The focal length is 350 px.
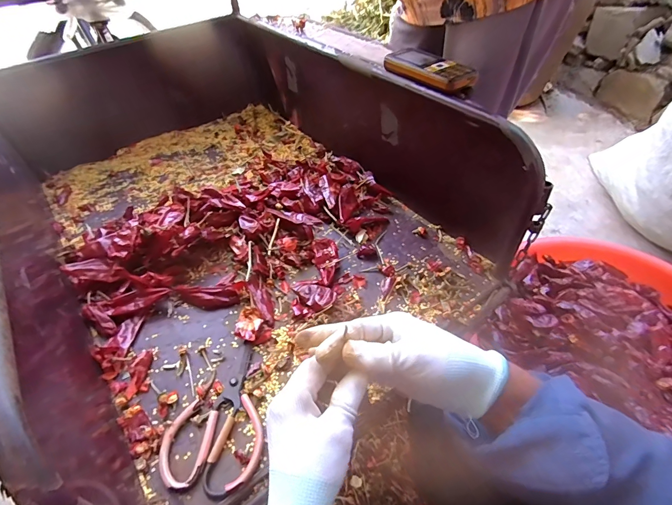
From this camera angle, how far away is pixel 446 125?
0.491 metres

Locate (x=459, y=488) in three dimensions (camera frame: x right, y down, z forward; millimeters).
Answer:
(151, 290, 433)

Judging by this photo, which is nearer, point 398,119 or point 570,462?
point 570,462

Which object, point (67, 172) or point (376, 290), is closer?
point (376, 290)

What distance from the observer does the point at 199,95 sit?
900 mm

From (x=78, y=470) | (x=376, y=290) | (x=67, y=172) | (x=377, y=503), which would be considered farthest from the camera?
(x=67, y=172)

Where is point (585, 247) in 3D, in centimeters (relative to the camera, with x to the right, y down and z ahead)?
(60.4, -1.2, 85.4)

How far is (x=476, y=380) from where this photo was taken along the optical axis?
0.287 m

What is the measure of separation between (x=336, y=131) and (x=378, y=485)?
26.82 inches

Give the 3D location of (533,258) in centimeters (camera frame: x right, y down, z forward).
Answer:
(47.6, 1.4, 85.1)

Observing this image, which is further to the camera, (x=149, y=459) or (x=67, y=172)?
(x=67, y=172)

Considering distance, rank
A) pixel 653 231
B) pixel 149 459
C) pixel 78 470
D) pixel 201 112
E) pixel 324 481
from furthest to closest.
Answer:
pixel 653 231, pixel 201 112, pixel 149 459, pixel 78 470, pixel 324 481

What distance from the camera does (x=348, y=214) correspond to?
61.9cm

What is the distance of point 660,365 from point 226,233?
785mm

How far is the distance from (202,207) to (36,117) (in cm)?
43.0

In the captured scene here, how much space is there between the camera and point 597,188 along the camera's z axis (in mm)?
1276

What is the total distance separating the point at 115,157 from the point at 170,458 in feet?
2.289

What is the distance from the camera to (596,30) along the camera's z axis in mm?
1590

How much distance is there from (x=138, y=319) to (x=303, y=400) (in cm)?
35.5

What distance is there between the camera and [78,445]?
1.268 feet

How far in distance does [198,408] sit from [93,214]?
1.577ft

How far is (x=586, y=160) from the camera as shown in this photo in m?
1.432

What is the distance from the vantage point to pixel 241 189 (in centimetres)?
66.4
